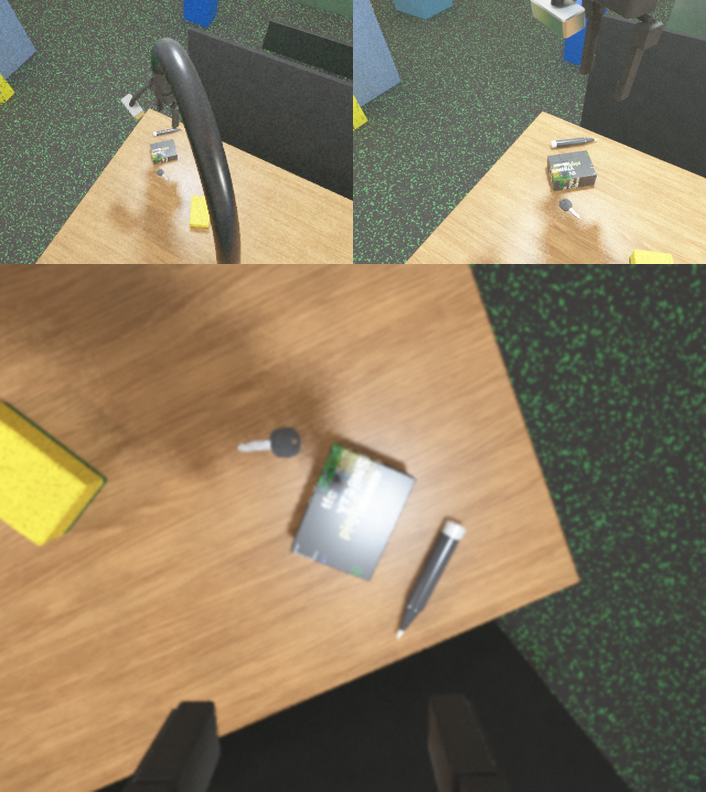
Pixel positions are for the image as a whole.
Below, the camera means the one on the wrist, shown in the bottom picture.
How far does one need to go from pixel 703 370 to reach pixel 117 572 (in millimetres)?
1391

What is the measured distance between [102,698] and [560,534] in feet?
1.441

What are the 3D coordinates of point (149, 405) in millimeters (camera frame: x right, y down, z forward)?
(-161, -97, 353)

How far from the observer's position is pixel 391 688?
991 mm

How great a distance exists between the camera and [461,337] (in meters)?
0.353

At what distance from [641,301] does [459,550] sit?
1.082 metres

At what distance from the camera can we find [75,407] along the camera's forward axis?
0.350 m

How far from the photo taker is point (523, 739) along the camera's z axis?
28.53 inches

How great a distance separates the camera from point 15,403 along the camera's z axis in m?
0.347

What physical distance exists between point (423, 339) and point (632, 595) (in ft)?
4.033

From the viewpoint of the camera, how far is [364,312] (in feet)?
1.130

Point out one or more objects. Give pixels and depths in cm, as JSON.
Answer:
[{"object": "sponge", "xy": [15, 470], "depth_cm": 32.4}, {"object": "marker", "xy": [431, 572], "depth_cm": 38.2}, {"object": "box", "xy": [353, 512], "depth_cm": 34.4}, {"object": "key", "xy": [278, 443], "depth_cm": 36.3}]

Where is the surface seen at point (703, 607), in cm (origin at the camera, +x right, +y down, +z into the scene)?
(100.3, 22.5, 129.8)

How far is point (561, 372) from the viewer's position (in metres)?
1.116

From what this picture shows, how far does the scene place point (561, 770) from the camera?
65.1 centimetres
